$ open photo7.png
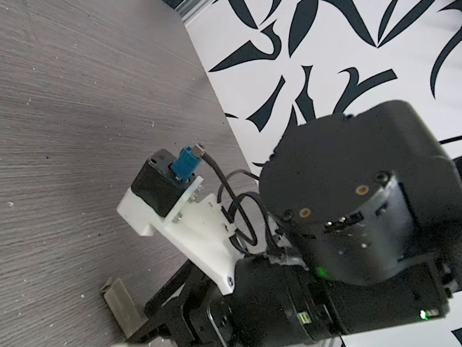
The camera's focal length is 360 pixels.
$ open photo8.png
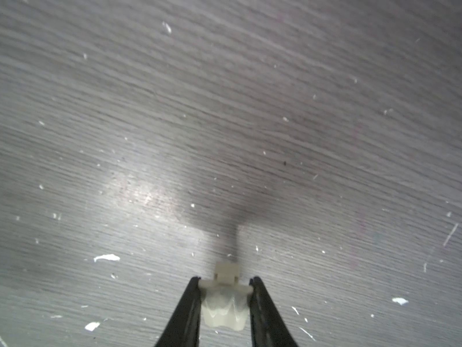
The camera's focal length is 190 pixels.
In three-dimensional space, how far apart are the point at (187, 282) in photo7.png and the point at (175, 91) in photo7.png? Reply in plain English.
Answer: They're about 42.1 cm apart.
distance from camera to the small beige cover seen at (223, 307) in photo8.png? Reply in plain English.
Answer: 8.9 cm or so.
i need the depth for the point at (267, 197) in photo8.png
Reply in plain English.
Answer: That's 11.6 cm.
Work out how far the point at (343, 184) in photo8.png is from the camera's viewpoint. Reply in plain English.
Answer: It's about 11.7 cm away.
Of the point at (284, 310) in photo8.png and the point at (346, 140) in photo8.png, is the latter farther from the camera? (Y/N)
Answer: N
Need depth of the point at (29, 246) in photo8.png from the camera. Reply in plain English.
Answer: Maybe 11.6 cm.
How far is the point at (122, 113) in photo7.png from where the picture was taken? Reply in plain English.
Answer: 42.0 cm, roughly.
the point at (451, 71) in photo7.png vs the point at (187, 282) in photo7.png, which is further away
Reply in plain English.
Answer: That would be the point at (451, 71) in photo7.png.
